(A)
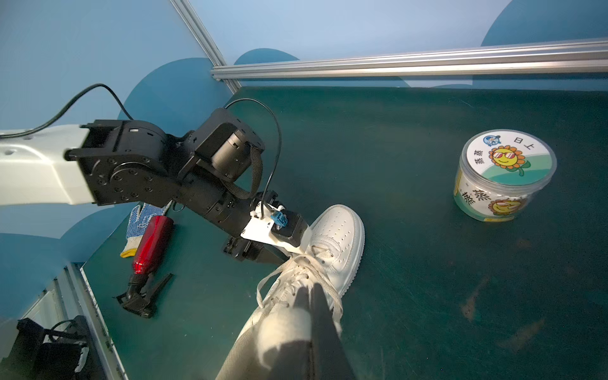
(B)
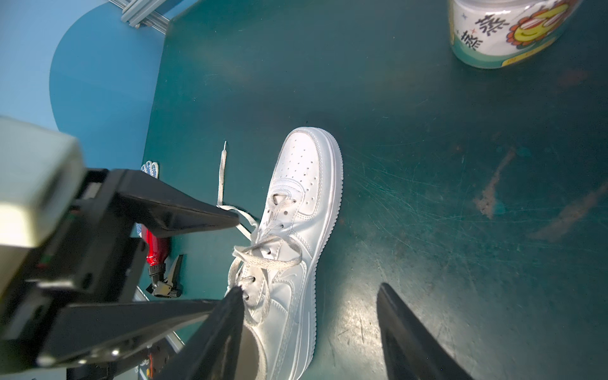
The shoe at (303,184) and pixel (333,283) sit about 4.7 in from each other.
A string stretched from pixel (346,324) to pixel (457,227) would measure 5.9 in.
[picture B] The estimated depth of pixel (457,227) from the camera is 7.5 in.
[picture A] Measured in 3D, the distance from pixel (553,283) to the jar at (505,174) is 5.0 in.
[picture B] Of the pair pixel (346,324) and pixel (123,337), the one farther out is pixel (346,324).
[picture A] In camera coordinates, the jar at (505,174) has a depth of 9.4 in.
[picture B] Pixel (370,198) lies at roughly 9.4 in from the camera.
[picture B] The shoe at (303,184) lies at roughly 8.6 in from the camera.
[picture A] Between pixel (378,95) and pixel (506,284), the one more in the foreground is pixel (506,284).
